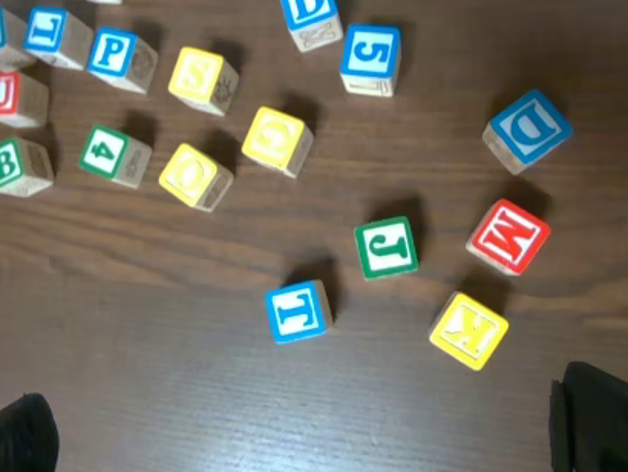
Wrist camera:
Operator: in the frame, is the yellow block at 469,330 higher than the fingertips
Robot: Yes.
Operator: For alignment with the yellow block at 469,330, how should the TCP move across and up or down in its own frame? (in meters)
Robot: 0.093m right; 0.080m down.
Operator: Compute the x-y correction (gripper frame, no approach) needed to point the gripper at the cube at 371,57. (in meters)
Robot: 0.045m right; 0.048m up.
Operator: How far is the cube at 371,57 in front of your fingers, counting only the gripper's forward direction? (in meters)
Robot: 0.226m.
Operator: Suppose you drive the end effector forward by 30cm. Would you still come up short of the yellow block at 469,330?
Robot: No.
